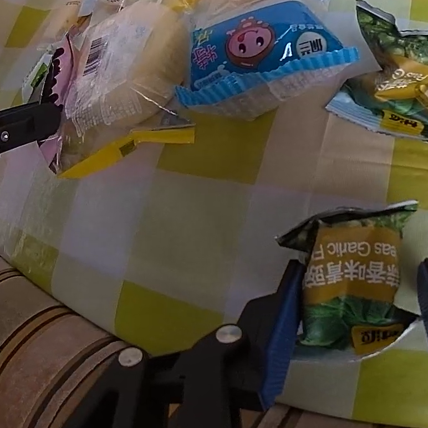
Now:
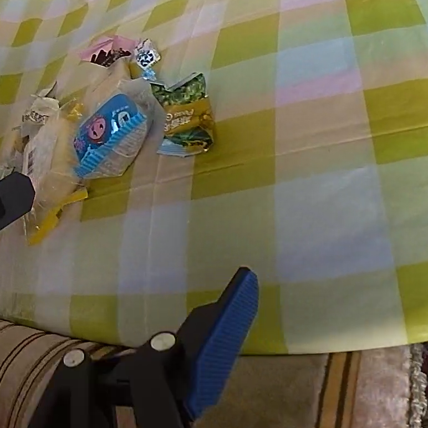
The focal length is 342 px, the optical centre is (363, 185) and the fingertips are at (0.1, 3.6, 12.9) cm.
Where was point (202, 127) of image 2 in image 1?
[422, 103]
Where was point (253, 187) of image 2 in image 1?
out of view
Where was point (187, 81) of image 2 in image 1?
out of view
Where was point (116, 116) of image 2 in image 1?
[296, 35]
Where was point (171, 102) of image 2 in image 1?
[410, 54]
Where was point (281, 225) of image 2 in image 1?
out of view
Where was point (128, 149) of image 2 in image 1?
[289, 90]
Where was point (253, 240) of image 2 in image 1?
out of view
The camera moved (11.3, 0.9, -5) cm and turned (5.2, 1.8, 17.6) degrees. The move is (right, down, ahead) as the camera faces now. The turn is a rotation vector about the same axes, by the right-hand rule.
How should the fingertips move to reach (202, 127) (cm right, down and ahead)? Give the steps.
Same point in image 1: (422, 103)
Lens distortion: too large to triangulate
Depth by eye ≈ 19.8 cm
Right of the camera ≈ -10.2 cm
Down from the camera ≈ -3.7 cm
Offset = (right, down, depth) − fingertips = (-10.2, -3.7, 19.8) − (0.1, 3.6, 12.9) = (-10.3, -7.3, 6.9) cm
Between the fingers? no
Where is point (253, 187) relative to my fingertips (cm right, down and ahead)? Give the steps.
Same point in image 1: out of view, so can't triangulate
Depth by eye ≈ 18.6 cm
Right of the camera ≈ -6.2 cm
Down from the camera ≈ 0.1 cm
Offset = (right, down, depth) − fingertips = (-6.2, 0.1, 18.6) − (0.1, 3.6, 12.9) = (-6.3, -3.5, 5.7) cm
Between the fingers? no
